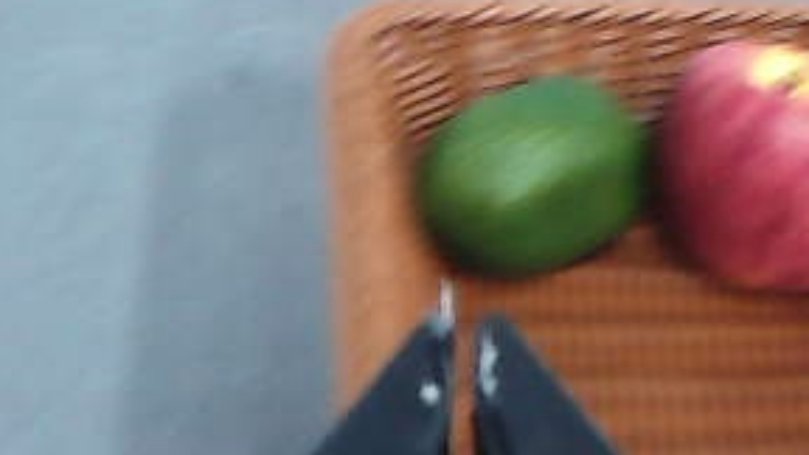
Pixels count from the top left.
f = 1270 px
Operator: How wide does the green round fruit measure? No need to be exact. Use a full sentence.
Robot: The real width of the green round fruit is roughly 71 millimetres.
